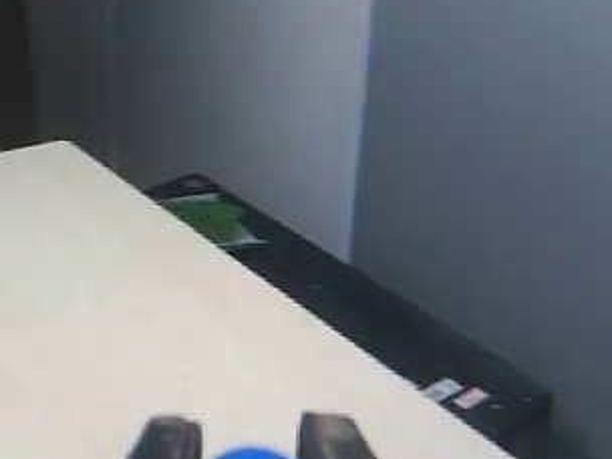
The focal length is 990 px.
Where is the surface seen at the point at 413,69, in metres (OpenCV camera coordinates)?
(0.106, -0.158, 0.987)

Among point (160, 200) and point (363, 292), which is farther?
point (160, 200)

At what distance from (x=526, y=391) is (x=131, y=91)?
0.845m

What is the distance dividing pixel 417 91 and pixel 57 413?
0.558 meters

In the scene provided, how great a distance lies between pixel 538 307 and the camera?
0.933 metres

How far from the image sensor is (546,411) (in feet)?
3.067

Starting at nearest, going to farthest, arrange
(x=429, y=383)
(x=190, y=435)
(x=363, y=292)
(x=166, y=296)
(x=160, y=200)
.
(x=190, y=435) → (x=166, y=296) → (x=429, y=383) → (x=363, y=292) → (x=160, y=200)

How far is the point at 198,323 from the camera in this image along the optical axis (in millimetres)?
647

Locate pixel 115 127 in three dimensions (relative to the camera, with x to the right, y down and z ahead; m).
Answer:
(-0.316, -0.169, 1.630)

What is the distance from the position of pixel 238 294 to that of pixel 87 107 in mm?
1099

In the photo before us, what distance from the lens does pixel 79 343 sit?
2.021ft

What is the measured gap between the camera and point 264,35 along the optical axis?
1.191 meters

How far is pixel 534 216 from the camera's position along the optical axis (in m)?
0.905

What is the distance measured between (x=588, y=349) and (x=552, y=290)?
60 mm

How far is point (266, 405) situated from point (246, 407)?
1.2cm

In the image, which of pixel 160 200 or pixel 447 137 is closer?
pixel 447 137

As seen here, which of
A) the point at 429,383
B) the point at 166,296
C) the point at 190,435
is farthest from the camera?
the point at 429,383

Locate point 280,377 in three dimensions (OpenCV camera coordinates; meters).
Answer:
(-0.015, 0.090, 0.604)

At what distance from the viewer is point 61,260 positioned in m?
0.705

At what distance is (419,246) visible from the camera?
1052 millimetres

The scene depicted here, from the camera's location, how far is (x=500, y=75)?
0.895 meters

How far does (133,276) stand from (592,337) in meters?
0.423

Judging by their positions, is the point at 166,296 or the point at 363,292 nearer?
the point at 166,296
